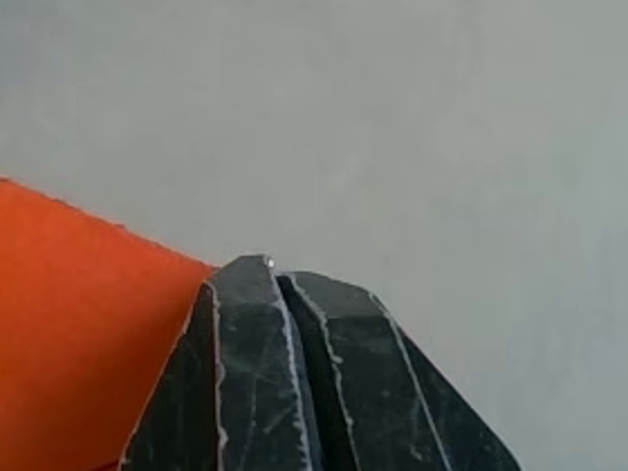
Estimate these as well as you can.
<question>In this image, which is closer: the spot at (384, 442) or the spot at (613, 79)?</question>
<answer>The spot at (384, 442)</answer>
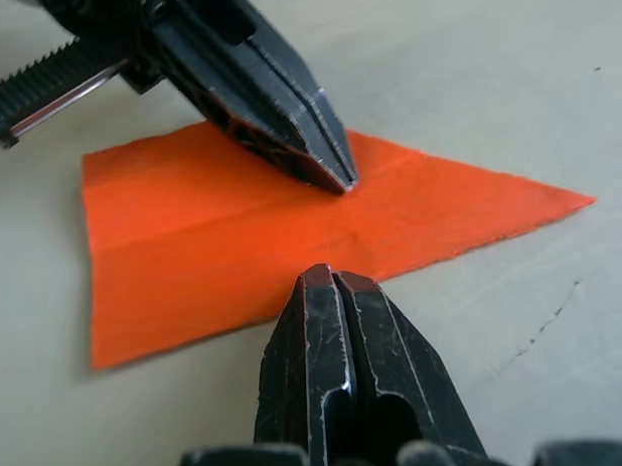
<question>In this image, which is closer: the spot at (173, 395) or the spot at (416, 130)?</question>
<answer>The spot at (173, 395)</answer>
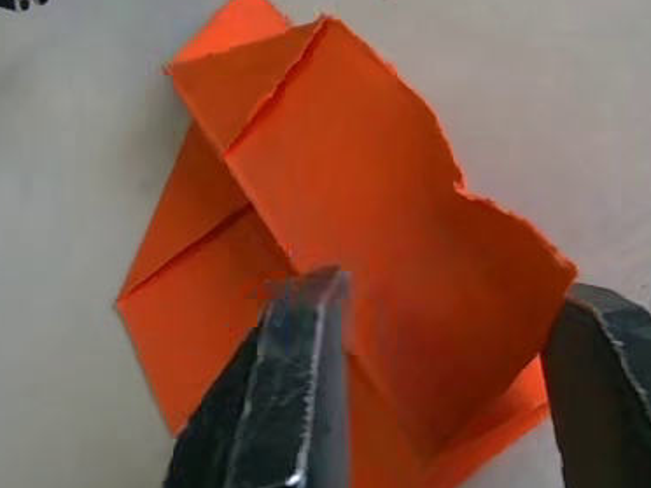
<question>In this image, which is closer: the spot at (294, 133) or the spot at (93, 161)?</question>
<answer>The spot at (294, 133)</answer>
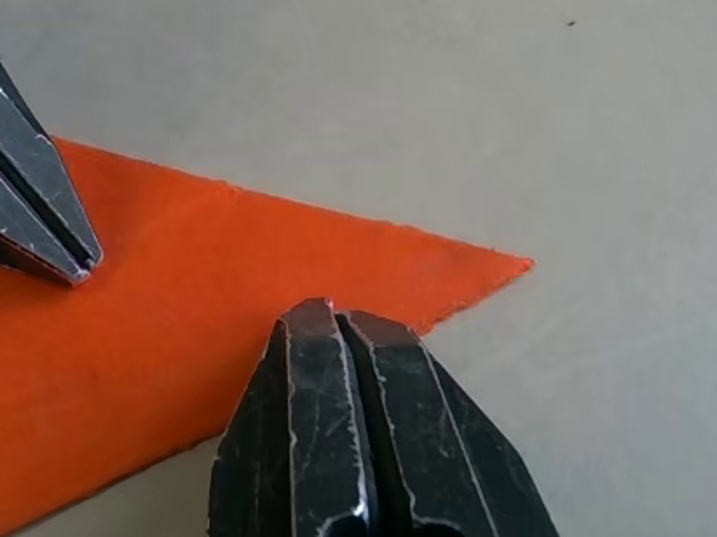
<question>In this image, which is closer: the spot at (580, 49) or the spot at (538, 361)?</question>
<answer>The spot at (538, 361)</answer>
